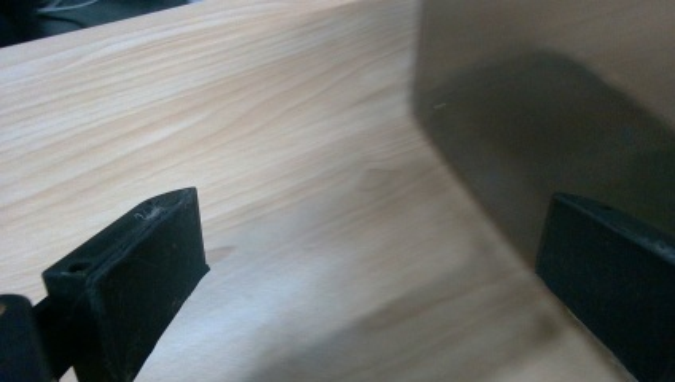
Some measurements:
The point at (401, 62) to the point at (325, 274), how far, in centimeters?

approx 14cm

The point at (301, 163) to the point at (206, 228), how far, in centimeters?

approx 5cm

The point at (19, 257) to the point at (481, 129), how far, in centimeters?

approx 22cm

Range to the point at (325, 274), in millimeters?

Roughly 142mm from the viewpoint.

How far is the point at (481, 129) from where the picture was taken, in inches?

Looks like 7in.

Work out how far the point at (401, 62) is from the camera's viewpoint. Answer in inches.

The camera is 8in from the point at (401, 62).

